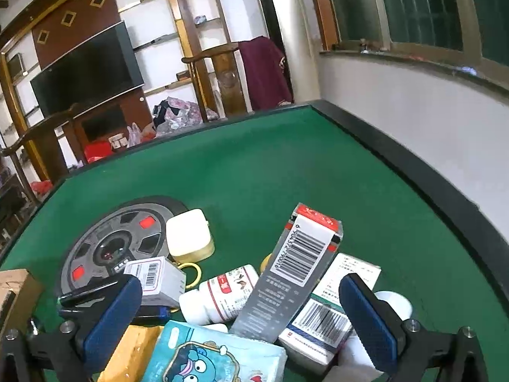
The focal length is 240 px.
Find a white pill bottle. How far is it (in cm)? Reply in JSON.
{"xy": [221, 293], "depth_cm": 15.7}
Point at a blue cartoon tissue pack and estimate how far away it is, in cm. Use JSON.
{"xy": [213, 373], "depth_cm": 10.2}
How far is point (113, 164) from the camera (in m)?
0.569
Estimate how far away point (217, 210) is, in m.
0.296
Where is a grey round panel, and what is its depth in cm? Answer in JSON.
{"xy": [118, 247], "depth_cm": 27.6}
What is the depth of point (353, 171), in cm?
29.5
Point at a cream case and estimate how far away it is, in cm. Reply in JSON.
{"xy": [190, 235], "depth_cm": 23.5}
